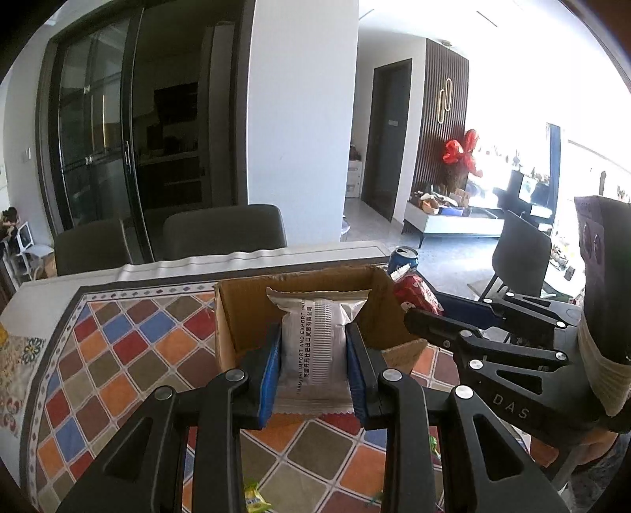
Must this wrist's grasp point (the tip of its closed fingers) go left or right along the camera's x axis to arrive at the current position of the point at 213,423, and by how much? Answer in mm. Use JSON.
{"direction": "left", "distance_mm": 29}

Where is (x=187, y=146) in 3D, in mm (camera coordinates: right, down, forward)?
(-1678, -1640, 2650)

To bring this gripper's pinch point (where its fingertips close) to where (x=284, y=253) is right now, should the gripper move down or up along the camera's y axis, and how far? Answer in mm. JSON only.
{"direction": "up", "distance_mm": 76}

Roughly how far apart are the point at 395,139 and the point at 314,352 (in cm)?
327.1

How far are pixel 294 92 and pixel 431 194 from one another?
5.816 feet

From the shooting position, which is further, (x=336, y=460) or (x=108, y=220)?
(x=108, y=220)

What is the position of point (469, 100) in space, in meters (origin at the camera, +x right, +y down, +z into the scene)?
(1.781, -1.921, 1.823)

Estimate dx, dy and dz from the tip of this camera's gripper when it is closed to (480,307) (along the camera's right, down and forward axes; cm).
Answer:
(11.4, -0.8, 0.4)

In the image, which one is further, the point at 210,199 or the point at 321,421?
the point at 210,199

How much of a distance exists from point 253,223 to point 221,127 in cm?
93.8

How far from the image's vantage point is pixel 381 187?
3193mm

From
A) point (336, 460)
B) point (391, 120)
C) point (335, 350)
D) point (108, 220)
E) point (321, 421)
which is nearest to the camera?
point (335, 350)

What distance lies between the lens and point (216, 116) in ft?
3.80

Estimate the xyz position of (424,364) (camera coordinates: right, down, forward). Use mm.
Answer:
(199, 170, 373)

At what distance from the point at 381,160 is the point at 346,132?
2.12 m

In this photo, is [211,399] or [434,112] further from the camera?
[434,112]

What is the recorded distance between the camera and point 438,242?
2526 mm

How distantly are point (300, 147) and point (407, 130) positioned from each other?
1.73m

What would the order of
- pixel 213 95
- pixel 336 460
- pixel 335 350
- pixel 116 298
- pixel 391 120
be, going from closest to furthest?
pixel 335 350 < pixel 336 460 < pixel 116 298 < pixel 213 95 < pixel 391 120

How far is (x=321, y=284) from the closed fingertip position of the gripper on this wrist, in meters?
0.21

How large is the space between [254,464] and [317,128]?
141.6 cm

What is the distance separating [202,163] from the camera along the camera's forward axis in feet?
4.47

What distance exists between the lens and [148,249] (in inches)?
54.26

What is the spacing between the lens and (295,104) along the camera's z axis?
1.09 meters

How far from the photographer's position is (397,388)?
71 millimetres

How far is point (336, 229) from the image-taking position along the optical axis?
1.60 meters

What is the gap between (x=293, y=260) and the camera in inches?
25.53
